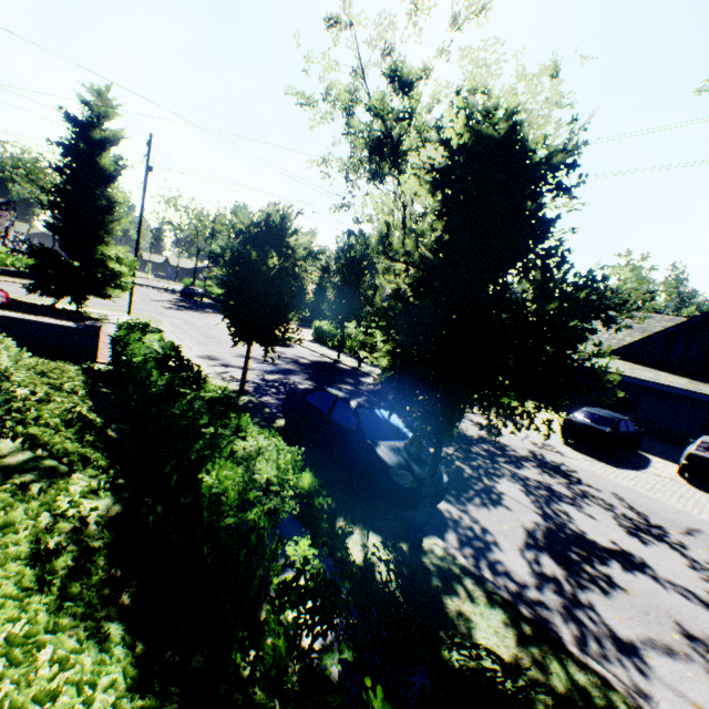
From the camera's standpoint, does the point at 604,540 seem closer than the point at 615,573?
No

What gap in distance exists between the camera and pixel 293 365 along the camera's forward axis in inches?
766

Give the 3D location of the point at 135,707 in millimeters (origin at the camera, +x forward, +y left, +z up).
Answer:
(2535, 1565, -2523)

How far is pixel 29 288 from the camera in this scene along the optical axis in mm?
18734

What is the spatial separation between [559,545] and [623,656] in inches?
95.8

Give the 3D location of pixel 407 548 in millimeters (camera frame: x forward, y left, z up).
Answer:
(5918, -878, -3246)

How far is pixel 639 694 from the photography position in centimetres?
432

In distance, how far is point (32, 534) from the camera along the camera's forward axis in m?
3.61

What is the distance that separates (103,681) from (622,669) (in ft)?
19.5

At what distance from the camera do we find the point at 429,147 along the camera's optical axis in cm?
430

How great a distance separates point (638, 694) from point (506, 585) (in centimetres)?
177

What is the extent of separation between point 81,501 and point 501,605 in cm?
579

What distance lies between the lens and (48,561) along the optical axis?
3.43 meters

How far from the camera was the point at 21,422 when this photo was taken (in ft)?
17.4

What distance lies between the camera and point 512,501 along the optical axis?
28.6 ft

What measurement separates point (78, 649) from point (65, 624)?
24 cm

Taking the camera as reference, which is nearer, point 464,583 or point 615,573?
point 464,583

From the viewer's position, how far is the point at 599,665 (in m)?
4.61

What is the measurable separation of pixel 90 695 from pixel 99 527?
2076 millimetres

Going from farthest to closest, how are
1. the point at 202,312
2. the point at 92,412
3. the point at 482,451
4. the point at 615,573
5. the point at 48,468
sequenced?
1. the point at 202,312
2. the point at 482,451
3. the point at 92,412
4. the point at 615,573
5. the point at 48,468

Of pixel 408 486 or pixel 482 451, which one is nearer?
pixel 408 486

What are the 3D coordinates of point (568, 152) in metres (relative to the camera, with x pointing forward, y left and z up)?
(4.69, -2.83, 2.67)

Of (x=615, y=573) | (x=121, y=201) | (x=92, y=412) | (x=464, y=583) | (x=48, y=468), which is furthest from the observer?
(x=121, y=201)
